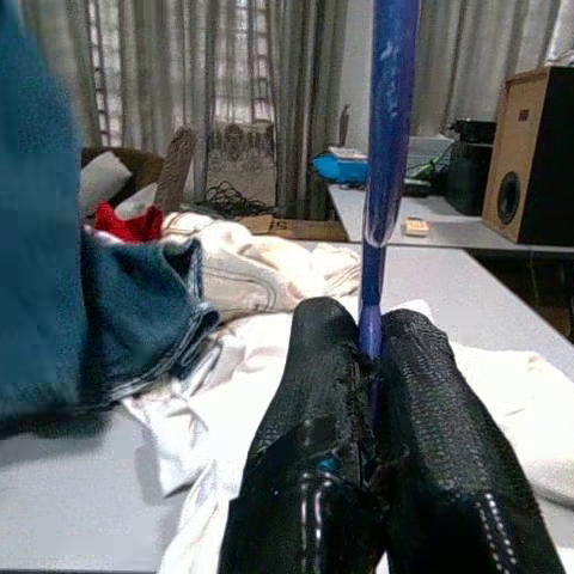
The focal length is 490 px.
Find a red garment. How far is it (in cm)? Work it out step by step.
Pixel: (145, 227)
Edge pixels: (96, 221), (162, 225)
Span in pixels = sqrt((162 - 96)^2 + (225 - 221)^2) = 66 px
Actual span ≈ 6.9 cm
Depth = focal length * actual span / span in pixels = 490 * 6.9 / 66 = 51.2 cm
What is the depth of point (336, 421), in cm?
6.1
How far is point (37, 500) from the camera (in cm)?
29.4
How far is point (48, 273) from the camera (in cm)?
31.1
